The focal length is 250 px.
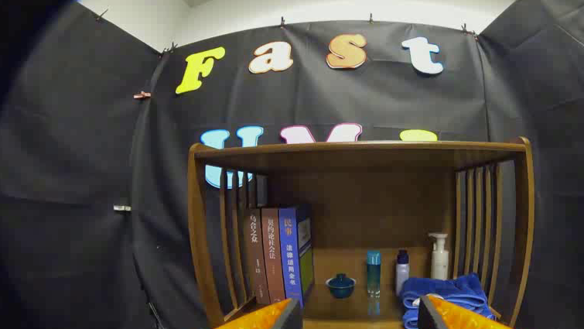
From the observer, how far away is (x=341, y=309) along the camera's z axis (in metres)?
0.547

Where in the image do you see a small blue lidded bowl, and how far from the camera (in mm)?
[340, 286], 619 mm

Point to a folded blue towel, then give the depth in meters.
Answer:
(445, 289), 0.428 meters

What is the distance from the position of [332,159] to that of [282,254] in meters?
0.309

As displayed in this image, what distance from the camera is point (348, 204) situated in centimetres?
80.0

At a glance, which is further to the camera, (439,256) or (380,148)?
(439,256)

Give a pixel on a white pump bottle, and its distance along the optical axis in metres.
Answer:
[439,255], 0.586 metres

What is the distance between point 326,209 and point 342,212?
0.053 metres

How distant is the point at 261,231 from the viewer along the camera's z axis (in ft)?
2.157

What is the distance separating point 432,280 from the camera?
48.7 cm

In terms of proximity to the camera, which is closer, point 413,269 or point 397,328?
point 397,328

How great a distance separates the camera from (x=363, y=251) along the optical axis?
74.9 cm

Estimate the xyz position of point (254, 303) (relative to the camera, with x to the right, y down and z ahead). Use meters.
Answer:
(-0.131, 0.423, 0.600)

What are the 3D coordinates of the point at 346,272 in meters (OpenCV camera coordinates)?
(0.165, 0.403, 0.746)

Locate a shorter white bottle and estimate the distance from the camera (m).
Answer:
(402, 270), 0.597 m

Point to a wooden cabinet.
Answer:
[517,216]

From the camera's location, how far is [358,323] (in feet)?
1.480

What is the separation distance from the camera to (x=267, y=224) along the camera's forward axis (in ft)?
2.154

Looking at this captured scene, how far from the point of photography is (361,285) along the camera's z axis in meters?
0.715

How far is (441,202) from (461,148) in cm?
42.6

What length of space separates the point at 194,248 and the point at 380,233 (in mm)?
566
